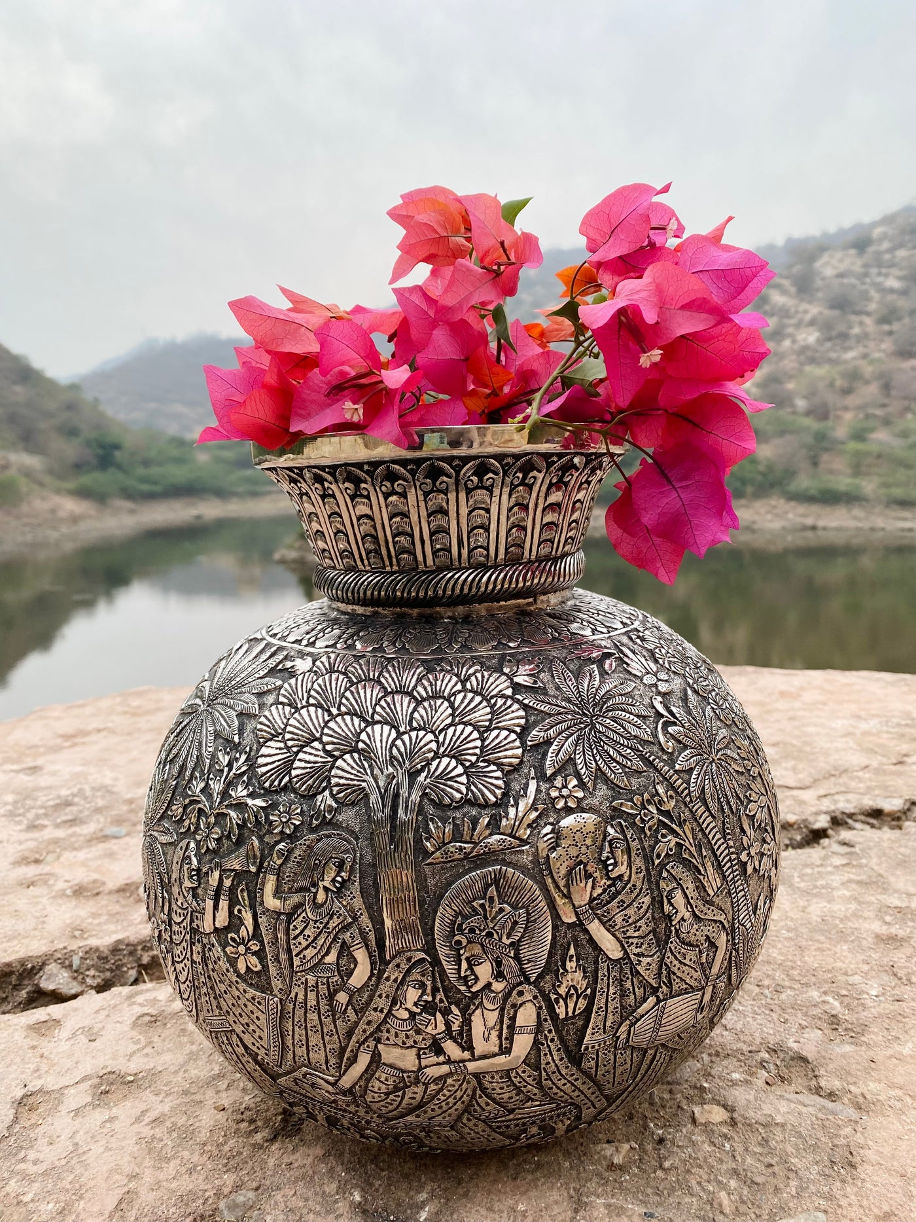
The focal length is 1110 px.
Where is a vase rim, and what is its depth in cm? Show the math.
Position in the image: (431, 442)
Edges: (252, 453), (622, 446)
Size in the image = sqrt((622 - 252)**2 + (453 - 446)**2) = 370 px
True size ~ 12.8 cm
Depth = focal length * true size / size in the image = 1110 * 12.8 / 370 = 38.4 cm
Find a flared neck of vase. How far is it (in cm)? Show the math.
Position in the image: (445, 516)
Edges: (301, 516), (589, 516)
Size in the image = 589 - 301 = 288 px
True size ~ 10.5 cm
Depth = focal length * true size / size in the image = 1110 * 10.5 / 288 = 40.5 cm
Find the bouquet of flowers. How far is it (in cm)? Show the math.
Position in the image: (561, 368)
Edges: (209, 368), (756, 368)
Size in the image = 756 - 209 = 547 px
True size ~ 19.1 cm
Depth = focal length * true size / size in the image = 1110 * 19.1 / 547 = 38.8 cm
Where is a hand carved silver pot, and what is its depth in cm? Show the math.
Position in the image: (457, 813)
Edges: (442, 431), (472, 1145)
Size in the image = sqrt((472 - 442)**2 + (1145 - 431)**2) = 715 px
True size ~ 25.0 cm
Depth = focal length * true size / size in the image = 1110 * 25.0 / 715 = 38.8 cm
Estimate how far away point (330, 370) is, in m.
0.386
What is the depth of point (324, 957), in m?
0.374
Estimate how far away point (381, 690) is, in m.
0.390
